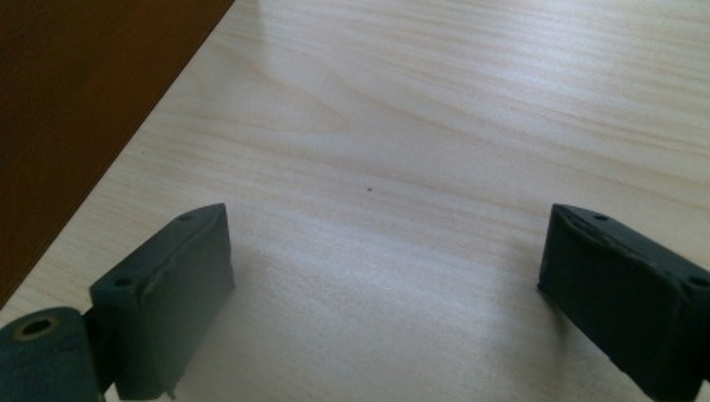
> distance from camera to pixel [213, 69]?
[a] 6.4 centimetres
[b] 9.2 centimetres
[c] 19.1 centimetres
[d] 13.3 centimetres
[c]
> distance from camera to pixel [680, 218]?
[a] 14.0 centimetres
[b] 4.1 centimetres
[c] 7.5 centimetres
[a]
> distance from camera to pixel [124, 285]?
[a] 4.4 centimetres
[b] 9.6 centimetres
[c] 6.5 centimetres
[c]
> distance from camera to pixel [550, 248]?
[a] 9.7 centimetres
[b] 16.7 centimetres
[a]
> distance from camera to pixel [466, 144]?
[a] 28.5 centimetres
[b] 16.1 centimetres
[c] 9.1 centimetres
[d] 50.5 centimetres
[b]
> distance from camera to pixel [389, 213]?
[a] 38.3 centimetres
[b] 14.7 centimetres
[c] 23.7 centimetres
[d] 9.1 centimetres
[b]
